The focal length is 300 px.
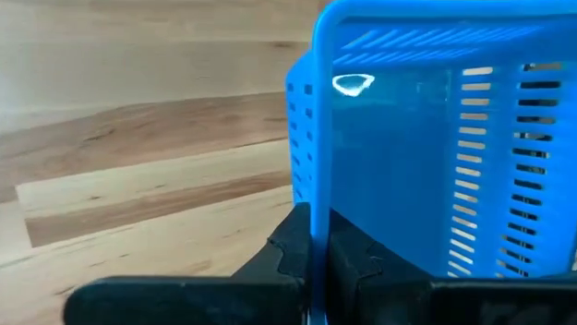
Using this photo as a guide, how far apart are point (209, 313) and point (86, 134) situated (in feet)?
0.743

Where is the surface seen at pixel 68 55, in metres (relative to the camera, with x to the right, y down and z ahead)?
(-0.148, -0.072, 0.202)

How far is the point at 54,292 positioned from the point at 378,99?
0.264 m

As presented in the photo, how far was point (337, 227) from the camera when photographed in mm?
83

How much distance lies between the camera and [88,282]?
22.6 cm

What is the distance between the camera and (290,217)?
0.091 meters

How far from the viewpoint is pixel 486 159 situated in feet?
0.611

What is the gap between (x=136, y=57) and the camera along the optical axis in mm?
220

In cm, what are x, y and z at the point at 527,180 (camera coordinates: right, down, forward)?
(13.6, 1.0, 16.7)

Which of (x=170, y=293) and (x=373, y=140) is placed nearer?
(x=170, y=293)

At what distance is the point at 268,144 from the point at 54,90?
0.537ft

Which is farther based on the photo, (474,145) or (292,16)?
(292,16)

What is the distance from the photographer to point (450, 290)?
3.5cm

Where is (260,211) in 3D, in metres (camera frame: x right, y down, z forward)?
(-0.026, 0.048, 0.287)

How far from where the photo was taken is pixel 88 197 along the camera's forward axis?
0.718 feet

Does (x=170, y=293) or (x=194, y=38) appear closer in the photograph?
(x=170, y=293)

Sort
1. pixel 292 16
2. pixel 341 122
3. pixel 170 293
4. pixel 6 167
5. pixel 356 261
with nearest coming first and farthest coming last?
pixel 170 293 → pixel 356 261 → pixel 341 122 → pixel 6 167 → pixel 292 16

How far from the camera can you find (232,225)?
0.902ft

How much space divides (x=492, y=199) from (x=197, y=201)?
0.219 meters

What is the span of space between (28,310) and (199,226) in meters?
0.129

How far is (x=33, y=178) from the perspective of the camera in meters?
0.202

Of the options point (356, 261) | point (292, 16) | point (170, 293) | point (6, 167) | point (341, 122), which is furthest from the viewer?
point (292, 16)

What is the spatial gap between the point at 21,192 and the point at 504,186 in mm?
312
